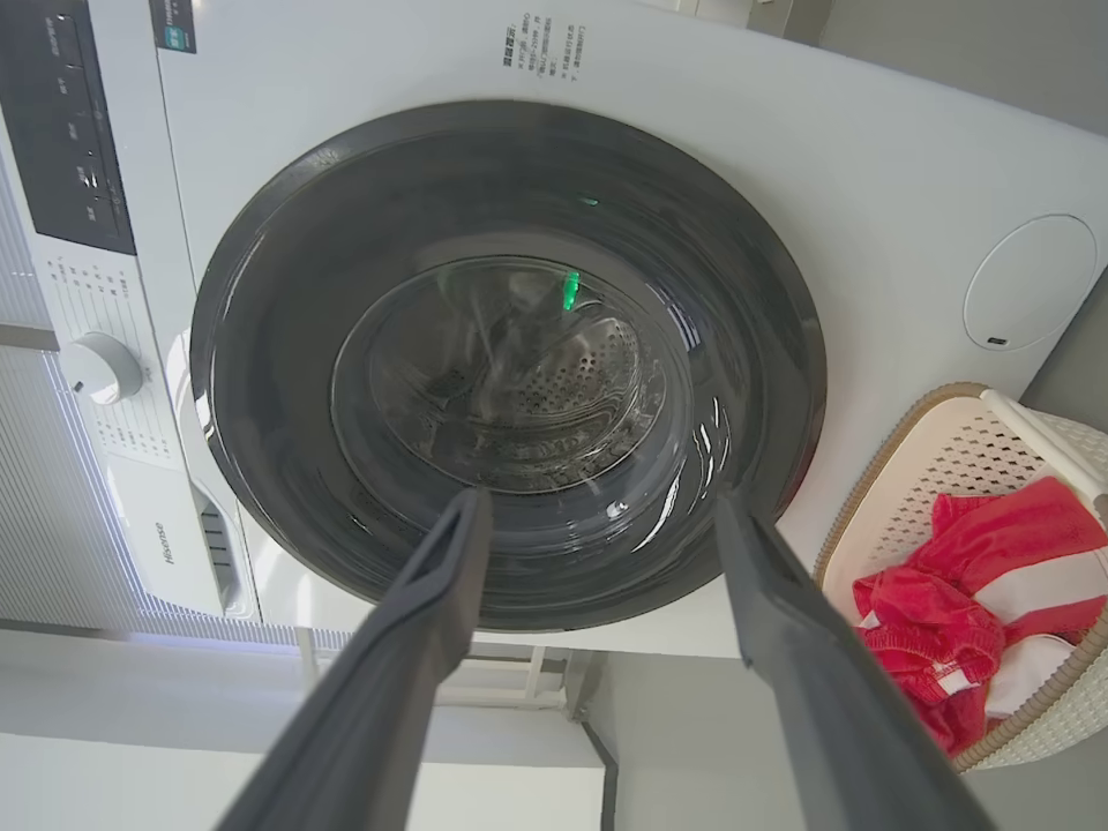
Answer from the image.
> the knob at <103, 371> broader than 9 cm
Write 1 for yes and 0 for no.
0
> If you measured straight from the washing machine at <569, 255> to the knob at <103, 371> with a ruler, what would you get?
around 34.8 cm
